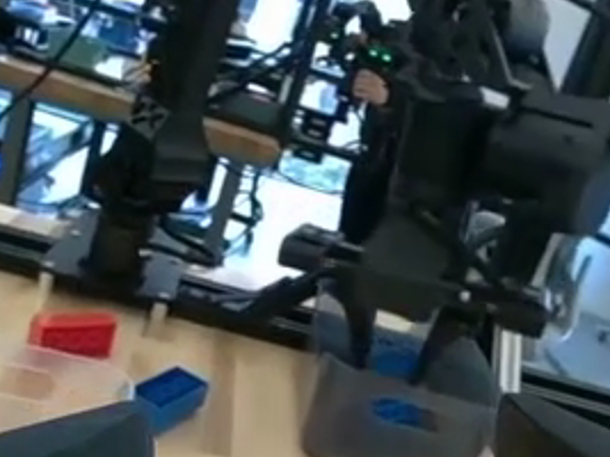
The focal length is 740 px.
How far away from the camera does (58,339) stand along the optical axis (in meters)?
0.546

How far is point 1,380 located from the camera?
49.7 centimetres

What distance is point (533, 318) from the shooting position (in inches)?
18.50

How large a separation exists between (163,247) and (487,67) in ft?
1.384

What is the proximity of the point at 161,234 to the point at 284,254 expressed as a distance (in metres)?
0.297

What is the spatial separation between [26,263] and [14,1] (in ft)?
10.584

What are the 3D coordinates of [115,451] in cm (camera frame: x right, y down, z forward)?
(-2.3, 2.7, 8.6)

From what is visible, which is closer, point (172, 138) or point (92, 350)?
point (92, 350)

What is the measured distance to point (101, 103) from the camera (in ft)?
6.406

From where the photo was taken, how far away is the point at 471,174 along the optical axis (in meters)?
0.462

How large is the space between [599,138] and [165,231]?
1.540 feet

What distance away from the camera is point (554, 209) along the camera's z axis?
0.419 meters

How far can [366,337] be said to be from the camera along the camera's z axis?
0.527 m

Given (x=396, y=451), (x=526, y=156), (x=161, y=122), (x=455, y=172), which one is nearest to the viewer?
(x=526, y=156)

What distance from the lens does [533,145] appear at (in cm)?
42.8

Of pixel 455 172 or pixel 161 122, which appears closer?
pixel 455 172

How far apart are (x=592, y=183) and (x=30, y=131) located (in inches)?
70.65

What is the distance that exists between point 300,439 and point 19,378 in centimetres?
21.3

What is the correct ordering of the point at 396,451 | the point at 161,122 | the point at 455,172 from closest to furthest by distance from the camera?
the point at 455,172, the point at 396,451, the point at 161,122

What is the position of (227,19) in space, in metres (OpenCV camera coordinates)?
(-0.066, -0.172, 0.631)

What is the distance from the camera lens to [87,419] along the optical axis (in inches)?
3.60

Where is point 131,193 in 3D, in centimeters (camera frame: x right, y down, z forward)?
(-15.8, -3.1, 66.6)

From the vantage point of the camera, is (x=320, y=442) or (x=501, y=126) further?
(x=320, y=442)
